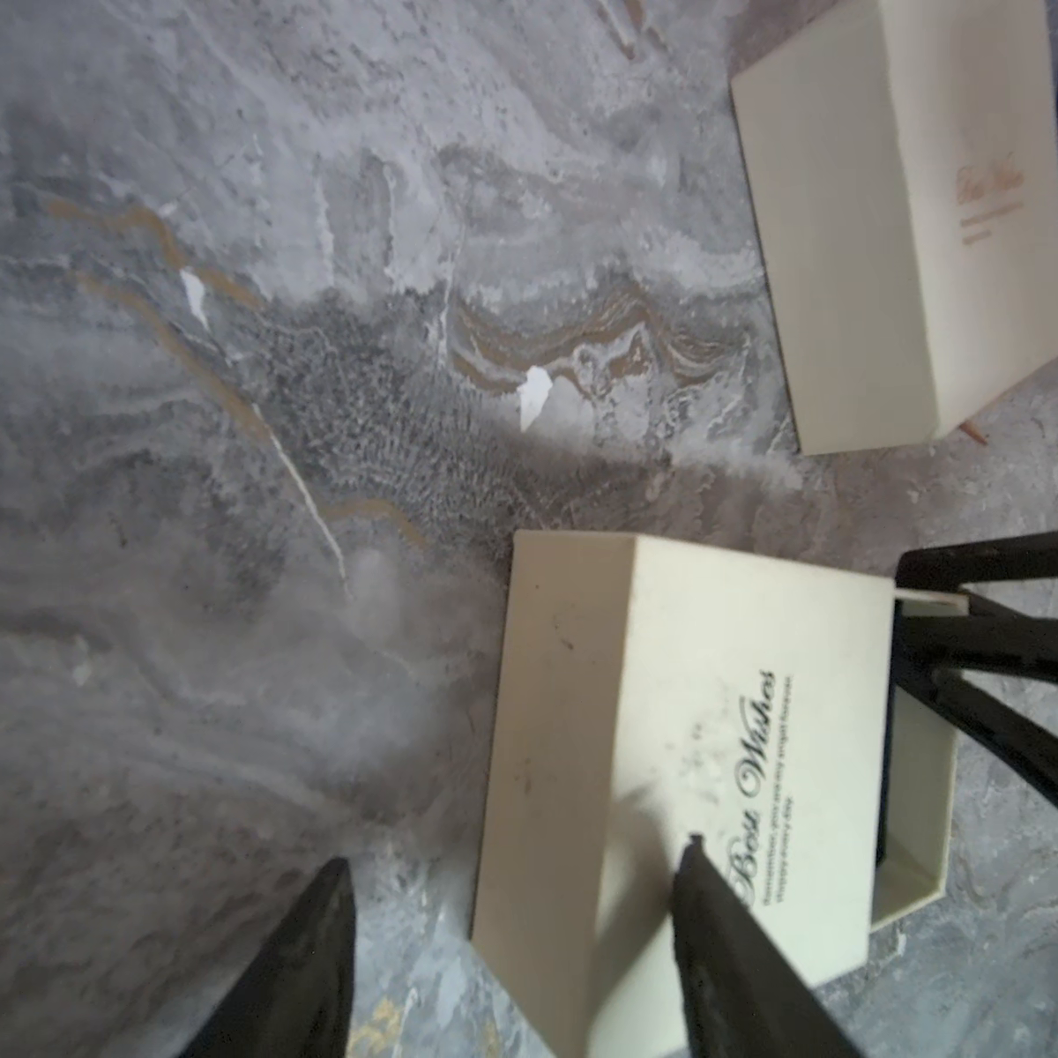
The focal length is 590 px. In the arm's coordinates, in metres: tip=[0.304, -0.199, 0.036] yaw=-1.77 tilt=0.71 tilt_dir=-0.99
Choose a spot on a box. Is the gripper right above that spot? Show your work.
Box: at (900, 108)
Going straight down, the gripper lands at: (451, 821)
Gap right in the picture ≈ 0.086 m
Gap up in the picture ≈ 0.136 m
Picture right, in the arm's axes = (cos(yaw), sin(yaw)) = (cos(-1.77), sin(-1.77)) = (-0.198, -0.980)
Picture up, in the arm's axes = (-sin(yaw), cos(yaw)) = (0.980, -0.198)
Move = gap right * picture right + gap up * picture up = 0.086 * (-0.198, -0.980) + 0.136 * (0.980, -0.198) = (0.116, -0.111) m
Goal = tip + move = (0.304, -0.199) + (0.116, -0.111) = (0.420, -0.310) m
Distance to move = sqrt(0.116^2 + (-0.111)^2) = 0.161 m
Lined up (within 0.02 m)? 0.161 >= 0.02, so no
